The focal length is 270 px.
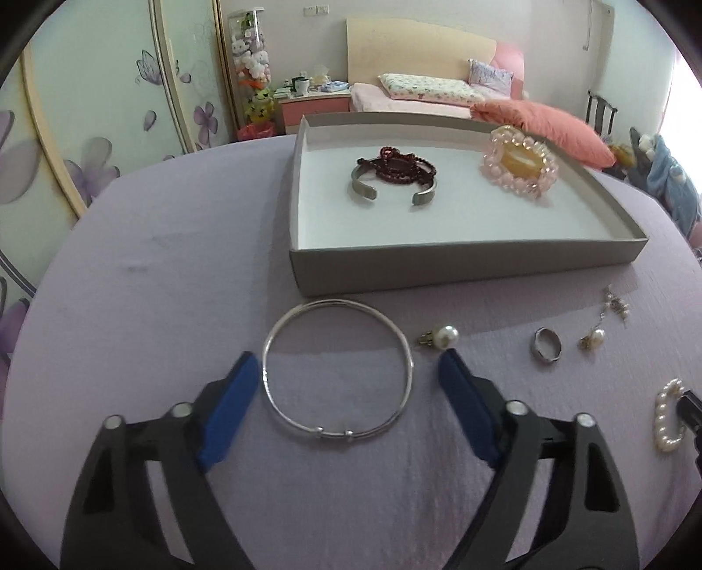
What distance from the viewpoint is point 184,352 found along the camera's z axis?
12.2cm

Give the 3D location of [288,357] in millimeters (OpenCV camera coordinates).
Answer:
(-29, 34, 123)

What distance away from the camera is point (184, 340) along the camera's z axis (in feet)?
0.41

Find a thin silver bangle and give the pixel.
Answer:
[268,350]

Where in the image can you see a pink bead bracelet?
(517,164)

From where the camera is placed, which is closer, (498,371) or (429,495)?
(429,495)

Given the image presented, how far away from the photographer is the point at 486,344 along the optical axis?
0.408ft

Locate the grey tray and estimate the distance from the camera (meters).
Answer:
[438,267], 0.132 meters

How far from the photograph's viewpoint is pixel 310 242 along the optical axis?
16.6 cm

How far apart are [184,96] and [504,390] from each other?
1.61m

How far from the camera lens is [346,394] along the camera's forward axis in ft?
0.37

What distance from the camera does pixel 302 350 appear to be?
0.12m

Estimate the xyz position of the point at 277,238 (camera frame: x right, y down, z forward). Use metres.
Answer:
(-0.048, -0.031, 0.171)

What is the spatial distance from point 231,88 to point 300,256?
2171mm

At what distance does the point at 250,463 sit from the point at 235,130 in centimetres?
226.7

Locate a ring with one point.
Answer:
(548, 344)

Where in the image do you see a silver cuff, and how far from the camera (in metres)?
(362, 186), 0.189 metres

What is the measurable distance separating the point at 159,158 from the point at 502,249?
128.9 cm

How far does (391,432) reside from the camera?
3.99 inches

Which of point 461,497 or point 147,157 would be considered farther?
point 147,157

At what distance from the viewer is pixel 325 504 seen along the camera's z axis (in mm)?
82

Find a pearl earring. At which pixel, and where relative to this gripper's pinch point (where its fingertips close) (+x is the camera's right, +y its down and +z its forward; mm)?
[445,337], offset (45, -11, -11)

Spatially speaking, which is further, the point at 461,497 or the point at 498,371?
the point at 498,371
